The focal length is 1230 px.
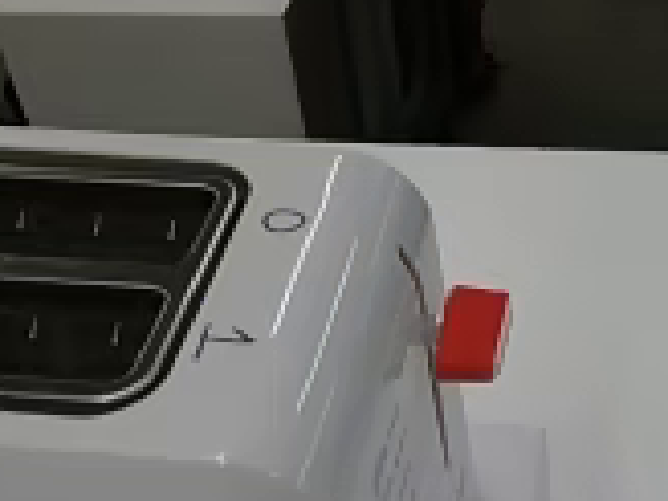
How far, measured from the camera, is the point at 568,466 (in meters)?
0.584

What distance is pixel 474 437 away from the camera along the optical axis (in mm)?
529

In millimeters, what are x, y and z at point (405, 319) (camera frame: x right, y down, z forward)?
(23, 22, 398)

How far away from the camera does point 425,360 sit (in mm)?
424

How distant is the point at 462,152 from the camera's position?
2.578ft

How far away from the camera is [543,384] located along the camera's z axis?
627 mm

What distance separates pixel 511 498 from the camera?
0.503 meters

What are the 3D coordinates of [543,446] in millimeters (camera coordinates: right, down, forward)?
(90, 85, 525)

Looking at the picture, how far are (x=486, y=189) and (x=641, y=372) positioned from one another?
0.579 ft

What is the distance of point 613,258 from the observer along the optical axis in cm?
69.1

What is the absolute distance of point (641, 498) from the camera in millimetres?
564

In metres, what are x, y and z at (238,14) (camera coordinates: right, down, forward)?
(-0.118, -0.297, 1.595)

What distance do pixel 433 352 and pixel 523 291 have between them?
0.265 meters

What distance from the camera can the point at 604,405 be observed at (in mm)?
611
